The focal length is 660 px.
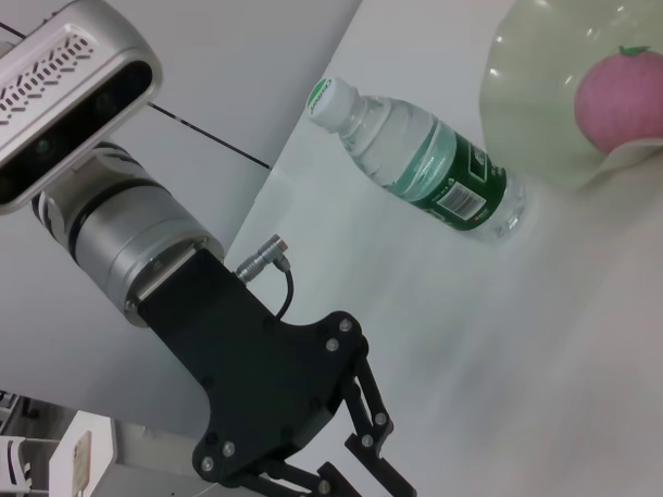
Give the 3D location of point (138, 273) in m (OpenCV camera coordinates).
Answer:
(-0.092, 0.012, 0.315)

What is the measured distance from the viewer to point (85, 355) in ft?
2.842

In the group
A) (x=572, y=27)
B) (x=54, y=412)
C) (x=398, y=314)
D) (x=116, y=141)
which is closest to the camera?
(x=572, y=27)

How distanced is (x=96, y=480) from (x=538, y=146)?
127.8cm

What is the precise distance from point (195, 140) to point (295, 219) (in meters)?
0.193

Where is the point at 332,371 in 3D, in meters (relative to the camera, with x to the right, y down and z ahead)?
(0.000, 0.053, 0.284)

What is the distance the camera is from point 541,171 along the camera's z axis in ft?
1.372

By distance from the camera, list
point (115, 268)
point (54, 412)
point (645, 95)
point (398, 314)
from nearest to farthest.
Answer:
point (115, 268) → point (645, 95) → point (398, 314) → point (54, 412)

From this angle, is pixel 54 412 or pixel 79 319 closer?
pixel 79 319

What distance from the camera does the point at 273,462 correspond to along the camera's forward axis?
28.4 cm

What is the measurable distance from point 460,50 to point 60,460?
1.488 m

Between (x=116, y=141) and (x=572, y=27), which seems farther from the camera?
(x=116, y=141)

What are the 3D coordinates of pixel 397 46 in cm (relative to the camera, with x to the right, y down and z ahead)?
(7.4, -22.6, 74.0)

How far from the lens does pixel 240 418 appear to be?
285 millimetres

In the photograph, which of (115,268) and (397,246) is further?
(397,246)

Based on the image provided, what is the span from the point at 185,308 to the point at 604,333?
0.810ft

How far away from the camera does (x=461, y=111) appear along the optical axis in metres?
0.596

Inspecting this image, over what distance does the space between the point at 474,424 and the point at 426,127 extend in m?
0.201

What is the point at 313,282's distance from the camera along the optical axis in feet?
2.247

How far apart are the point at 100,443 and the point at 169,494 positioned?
190 millimetres

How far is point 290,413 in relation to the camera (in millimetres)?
281

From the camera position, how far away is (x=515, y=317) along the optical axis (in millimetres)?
452

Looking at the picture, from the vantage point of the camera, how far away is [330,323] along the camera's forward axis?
29.3 centimetres
